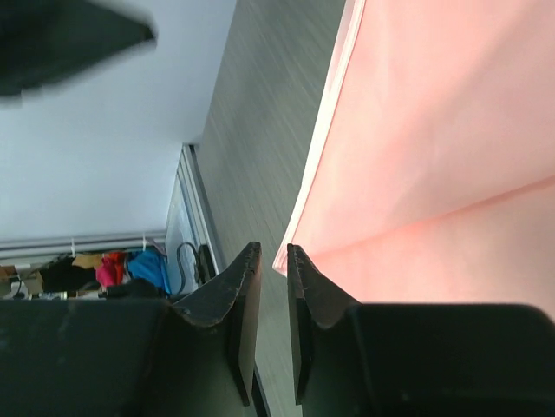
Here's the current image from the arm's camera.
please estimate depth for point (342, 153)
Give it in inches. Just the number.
9.4

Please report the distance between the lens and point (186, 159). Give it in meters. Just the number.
0.630

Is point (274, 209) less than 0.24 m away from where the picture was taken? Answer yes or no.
No.

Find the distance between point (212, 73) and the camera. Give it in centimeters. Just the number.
53.7

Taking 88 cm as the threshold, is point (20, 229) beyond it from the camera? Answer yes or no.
No.

